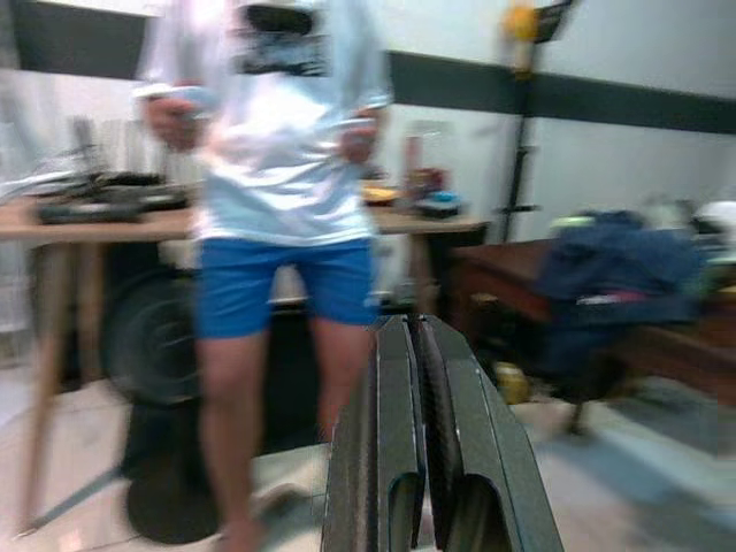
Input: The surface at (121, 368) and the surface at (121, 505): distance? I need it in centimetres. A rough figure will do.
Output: 40
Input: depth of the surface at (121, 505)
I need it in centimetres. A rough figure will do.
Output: 112
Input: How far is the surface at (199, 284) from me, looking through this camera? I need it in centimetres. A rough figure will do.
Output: 88
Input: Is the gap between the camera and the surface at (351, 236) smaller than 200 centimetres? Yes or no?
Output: Yes.
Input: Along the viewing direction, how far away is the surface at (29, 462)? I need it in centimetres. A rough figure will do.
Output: 101
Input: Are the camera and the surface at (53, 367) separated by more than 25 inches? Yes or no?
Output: Yes.
